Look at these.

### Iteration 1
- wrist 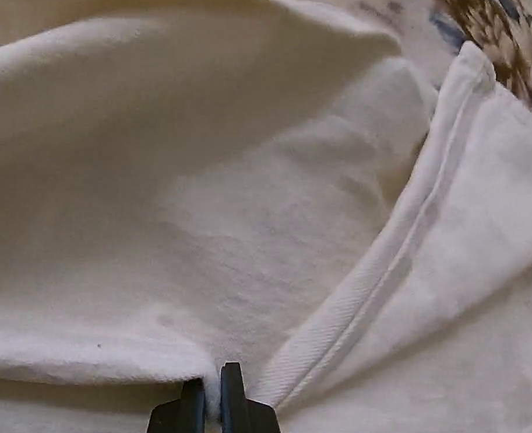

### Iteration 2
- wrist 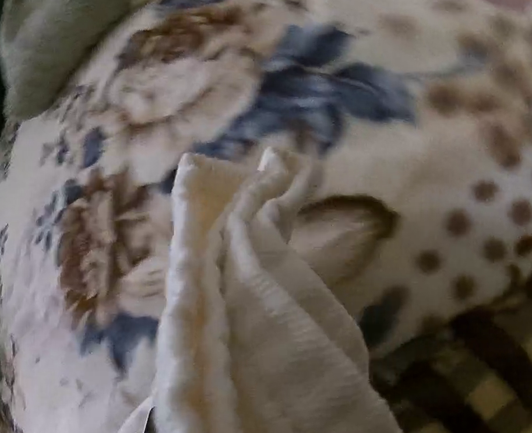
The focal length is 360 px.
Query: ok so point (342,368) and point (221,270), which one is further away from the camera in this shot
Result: point (221,270)
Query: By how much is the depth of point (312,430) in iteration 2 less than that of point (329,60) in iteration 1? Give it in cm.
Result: 10.0
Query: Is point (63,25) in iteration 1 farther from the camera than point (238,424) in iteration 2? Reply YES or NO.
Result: YES
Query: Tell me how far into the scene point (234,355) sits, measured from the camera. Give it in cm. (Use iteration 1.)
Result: 11.8
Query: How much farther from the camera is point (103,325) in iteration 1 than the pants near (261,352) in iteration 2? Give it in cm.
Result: 2.7
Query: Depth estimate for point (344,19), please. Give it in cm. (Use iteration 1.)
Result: 17.7
